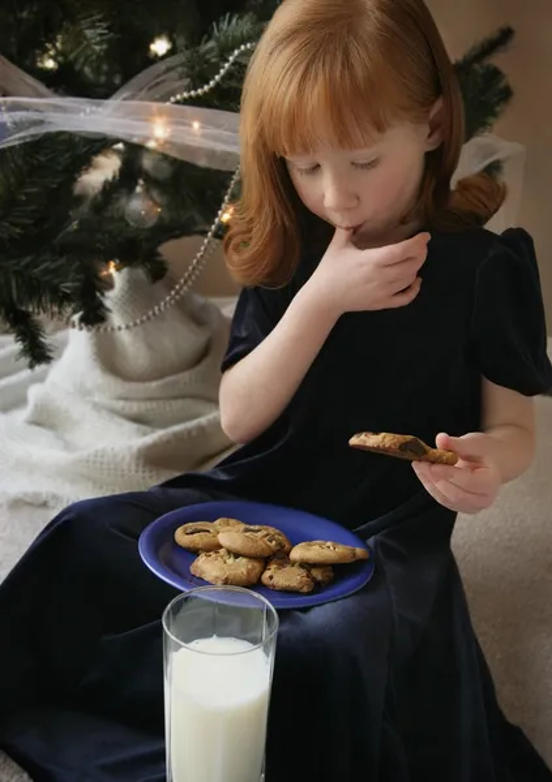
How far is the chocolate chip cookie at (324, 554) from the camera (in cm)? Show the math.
Edge pixels: (289, 553), (368, 553)
Physical span ≈ 6.5 cm
Apparent span = 368 − 289 = 79 px
Focal length ≈ 1000 px
Depth = focal length × physical span / apparent span = 1000 × 6.5 / 79 = 82.3 cm
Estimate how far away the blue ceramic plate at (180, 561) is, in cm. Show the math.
Edge pixels: (140, 533), (371, 577)
Physical span ≈ 20.3 cm
Apparent span = √((371 − 140)² + (577 − 533)²) = 235 px
Depth = focal length × physical span / apparent span = 1000 × 20.3 / 235 = 86.4 cm
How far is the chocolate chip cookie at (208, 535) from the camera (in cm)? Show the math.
Edge pixels: (174, 535), (242, 524)
Physical span ≈ 6.0 cm
Apparent span = √((242 − 174)² + (535 − 524)²) = 69 px
Depth = focal length × physical span / apparent span = 1000 × 6.0 / 69 = 87.0 cm
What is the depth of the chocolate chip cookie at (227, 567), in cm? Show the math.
Edge pixels: (194, 559), (260, 579)
Physical span ≈ 5.6 cm
Apparent span = √((260 − 194)² + (579 − 559)²) = 69 px
Depth = focal length × physical span / apparent span = 1000 × 5.6 / 69 = 81.2 cm
